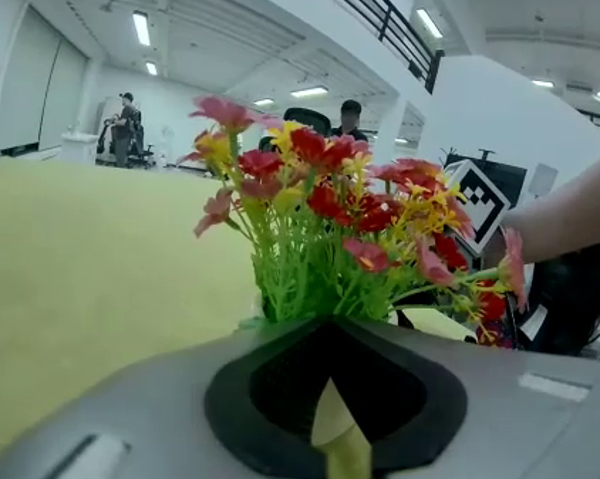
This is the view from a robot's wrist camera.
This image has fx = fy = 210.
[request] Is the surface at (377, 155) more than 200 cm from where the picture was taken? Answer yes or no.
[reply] yes
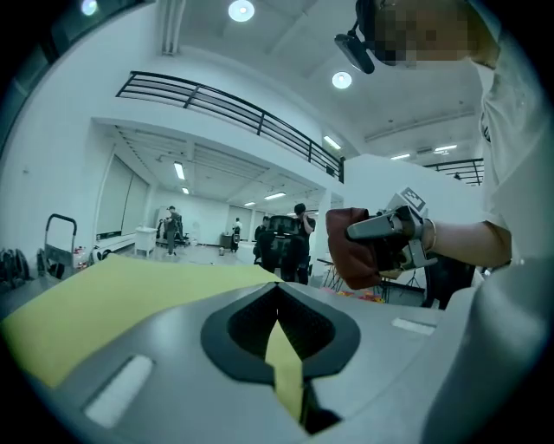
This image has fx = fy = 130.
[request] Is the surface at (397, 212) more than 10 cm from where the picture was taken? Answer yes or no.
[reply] yes
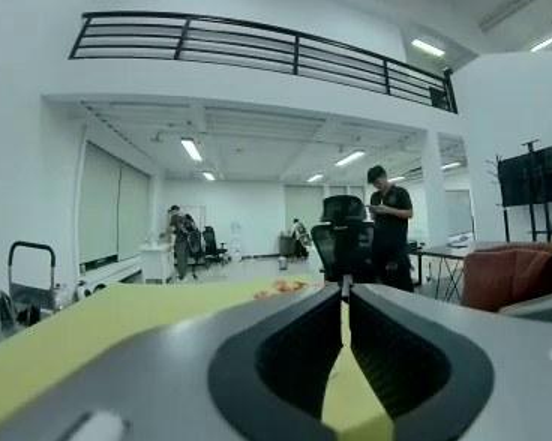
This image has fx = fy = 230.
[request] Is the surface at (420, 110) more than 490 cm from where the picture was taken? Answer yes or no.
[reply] no
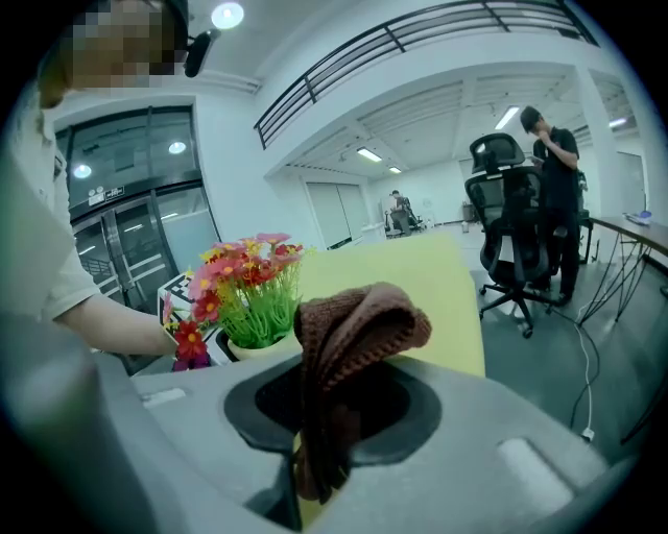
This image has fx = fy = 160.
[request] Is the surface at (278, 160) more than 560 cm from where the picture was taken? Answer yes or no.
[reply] no
